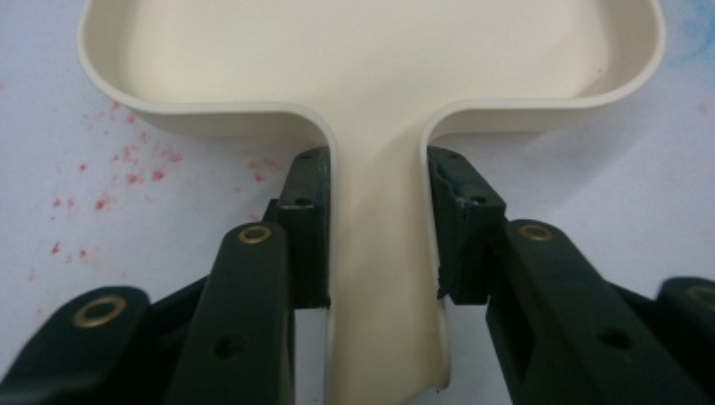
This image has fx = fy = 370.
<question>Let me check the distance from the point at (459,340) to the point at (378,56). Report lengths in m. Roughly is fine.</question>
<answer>0.10 m.</answer>
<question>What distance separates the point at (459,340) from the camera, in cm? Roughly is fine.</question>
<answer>12 cm.</answer>
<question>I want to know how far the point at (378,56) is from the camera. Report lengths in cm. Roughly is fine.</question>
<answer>12 cm.</answer>
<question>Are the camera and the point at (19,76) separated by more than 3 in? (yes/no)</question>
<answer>Yes.</answer>
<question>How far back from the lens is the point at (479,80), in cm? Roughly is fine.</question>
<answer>11 cm.</answer>
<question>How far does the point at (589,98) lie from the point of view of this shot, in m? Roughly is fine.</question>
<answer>0.09 m.</answer>
